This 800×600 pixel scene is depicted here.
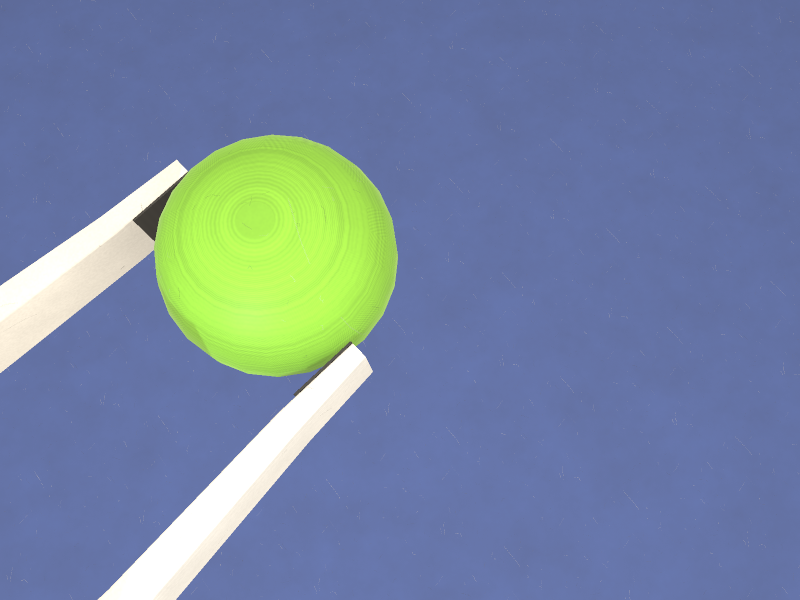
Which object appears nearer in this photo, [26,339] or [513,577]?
[26,339]

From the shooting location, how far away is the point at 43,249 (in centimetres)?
120.0

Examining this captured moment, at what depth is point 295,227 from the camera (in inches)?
8.34

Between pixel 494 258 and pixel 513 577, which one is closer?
pixel 513 577

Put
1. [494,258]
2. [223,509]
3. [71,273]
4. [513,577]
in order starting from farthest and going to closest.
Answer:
[494,258] → [513,577] → [71,273] → [223,509]

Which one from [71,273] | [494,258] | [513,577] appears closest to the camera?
[71,273]

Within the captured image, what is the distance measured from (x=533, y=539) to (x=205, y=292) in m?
0.903

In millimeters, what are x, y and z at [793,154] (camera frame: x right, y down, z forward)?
(556, -206, 1262)

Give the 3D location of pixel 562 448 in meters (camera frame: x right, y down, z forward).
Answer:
(0.198, 0.181, 1.091)

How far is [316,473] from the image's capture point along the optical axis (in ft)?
3.537

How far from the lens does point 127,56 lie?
133.1 centimetres

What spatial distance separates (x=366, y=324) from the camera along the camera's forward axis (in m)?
0.230

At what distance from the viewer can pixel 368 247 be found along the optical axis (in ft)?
0.724

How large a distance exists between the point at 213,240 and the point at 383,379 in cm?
92.1

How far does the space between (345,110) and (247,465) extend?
1118 mm

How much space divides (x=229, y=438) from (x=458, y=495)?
28.8 centimetres

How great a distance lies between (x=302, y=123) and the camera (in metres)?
1.283

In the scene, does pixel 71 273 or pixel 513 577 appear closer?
pixel 71 273

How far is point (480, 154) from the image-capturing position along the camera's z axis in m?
1.262

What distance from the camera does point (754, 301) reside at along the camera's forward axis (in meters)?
1.170

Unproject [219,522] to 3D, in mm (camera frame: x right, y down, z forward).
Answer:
(-44, 54, 218)

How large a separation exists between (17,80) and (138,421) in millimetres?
569

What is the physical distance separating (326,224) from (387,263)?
0.022 m
